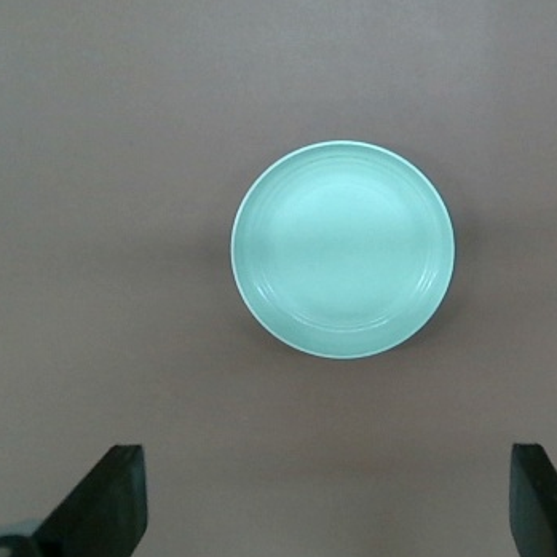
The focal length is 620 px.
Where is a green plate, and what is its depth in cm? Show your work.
Position in the image: (343, 249)
Edges: (232, 249), (454, 249)
Apparent size = 454 − 232 = 222 px
Real size ≈ 19.7 cm
Depth = focal length × real size / apparent size = 620 × 19.7 / 222 = 55.0 cm
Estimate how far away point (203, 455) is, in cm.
61.1
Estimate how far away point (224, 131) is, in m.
0.555
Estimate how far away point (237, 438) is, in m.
0.609
